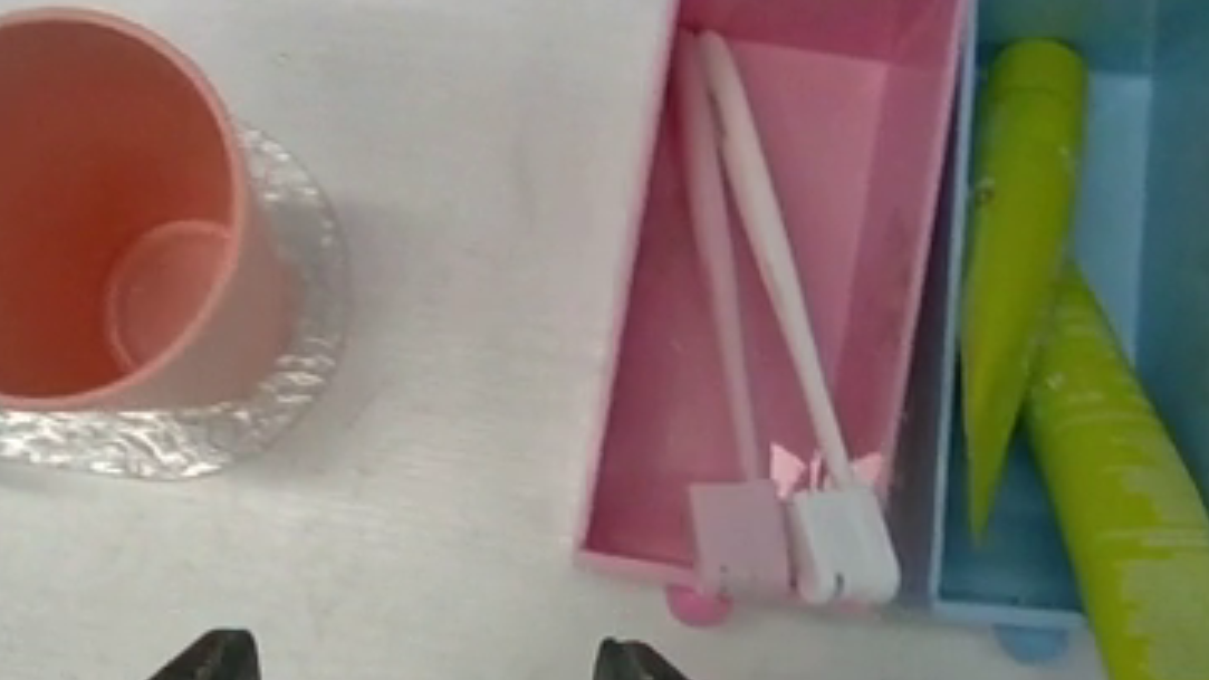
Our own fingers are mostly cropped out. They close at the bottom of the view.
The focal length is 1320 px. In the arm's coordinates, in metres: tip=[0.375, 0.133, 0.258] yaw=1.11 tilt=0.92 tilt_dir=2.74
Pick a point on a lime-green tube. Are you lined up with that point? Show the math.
Lime-green tube: at (1193, 654)
Where the gripper would land if lowered straight down: (493, 606)
Offset right in the image ≈ 0.162 m
Offset up in the image ≈ -0.008 m
Image right, in the arm's axes = (cos(yaw), sin(yaw)) = (cos(1.11), sin(1.11)) = (0.445, 0.896)
Image up, in the arm's axes = (-sin(yaw), cos(yaw)) = (-0.896, 0.445)
Move = offset right × image right + offset up × image up = 0.162 × (0.445, 0.896) + (-0.008) × (-0.896, 0.445) = (0.079, 0.142) m
Goal = tip + move = (0.375, 0.133) + (0.079, 0.142) = (0.454, 0.275) m
Distance to move = √(0.079² + 0.142²) = 0.162 m
Lined up (within 0.02 m)? 0.162 ≥ 0.02, so no
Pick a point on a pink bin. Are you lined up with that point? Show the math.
Pink bin: at (842, 35)
Where the gripper would land if lowered straight down: (493, 606)
Offset right in the image ≈ 0.102 m
Offset up in the image ≈ 0.167 m
Image right, in the arm's axes = (cos(yaw), sin(yaw)) = (cos(1.11), sin(1.11)) = (0.445, 0.896)
Image up, in the arm's axes = (-sin(yaw), cos(yaw)) = (-0.896, 0.445)
Move = offset right × image right + offset up × image up = 0.102 × (0.445, 0.896) + 0.167 × (-0.896, 0.445) = (-0.104, 0.166) m
Goal = tip + move = (0.375, 0.133) + (-0.104, 0.166) = (0.271, 0.299) m
Distance to move = √((-0.104)² + 0.166²) = 0.196 m
Lined up (within 0.02 m)? 0.196 ≥ 0.02, so no
